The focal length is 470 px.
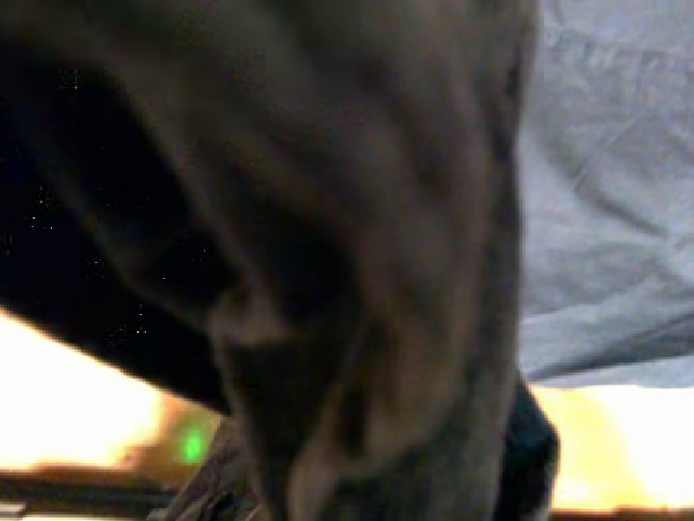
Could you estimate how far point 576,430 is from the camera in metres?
0.387

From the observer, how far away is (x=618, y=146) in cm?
26.9

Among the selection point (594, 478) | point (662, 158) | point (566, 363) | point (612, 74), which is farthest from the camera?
point (594, 478)

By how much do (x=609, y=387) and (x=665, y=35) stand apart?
0.258m

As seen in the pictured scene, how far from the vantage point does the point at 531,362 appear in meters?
0.331

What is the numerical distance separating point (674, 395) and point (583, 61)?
303 mm

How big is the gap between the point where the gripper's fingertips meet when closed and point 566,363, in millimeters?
290

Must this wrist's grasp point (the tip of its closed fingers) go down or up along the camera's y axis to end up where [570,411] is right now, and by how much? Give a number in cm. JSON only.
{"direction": "down", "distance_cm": 9.0}

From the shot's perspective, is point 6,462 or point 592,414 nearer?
point 6,462

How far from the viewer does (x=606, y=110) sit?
0.258 metres

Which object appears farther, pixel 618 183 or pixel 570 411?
pixel 570 411

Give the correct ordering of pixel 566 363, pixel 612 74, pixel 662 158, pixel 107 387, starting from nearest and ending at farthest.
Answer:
1. pixel 612 74
2. pixel 662 158
3. pixel 107 387
4. pixel 566 363

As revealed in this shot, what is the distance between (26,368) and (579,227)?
0.349 metres

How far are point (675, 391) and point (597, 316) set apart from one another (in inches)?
5.43

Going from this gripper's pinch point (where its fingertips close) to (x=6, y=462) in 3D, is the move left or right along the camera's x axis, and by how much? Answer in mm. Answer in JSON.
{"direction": "left", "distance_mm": 232}

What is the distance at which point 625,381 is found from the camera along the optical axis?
351mm

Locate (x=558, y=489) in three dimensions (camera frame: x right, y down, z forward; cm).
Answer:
(19.5, 21.1, 42.2)

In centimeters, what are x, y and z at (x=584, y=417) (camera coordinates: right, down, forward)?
(19.8, 13.0, 38.1)

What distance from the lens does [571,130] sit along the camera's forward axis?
0.852 ft

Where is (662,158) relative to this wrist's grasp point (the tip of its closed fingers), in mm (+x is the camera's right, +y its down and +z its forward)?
(189, -96, 180)

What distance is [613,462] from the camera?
415 mm

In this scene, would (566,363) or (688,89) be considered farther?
(566,363)

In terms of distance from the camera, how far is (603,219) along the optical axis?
286mm

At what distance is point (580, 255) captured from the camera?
0.298 metres

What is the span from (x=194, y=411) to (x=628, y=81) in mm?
337

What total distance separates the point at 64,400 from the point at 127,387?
0.132 ft

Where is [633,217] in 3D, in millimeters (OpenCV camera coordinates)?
(181, -27, 289)
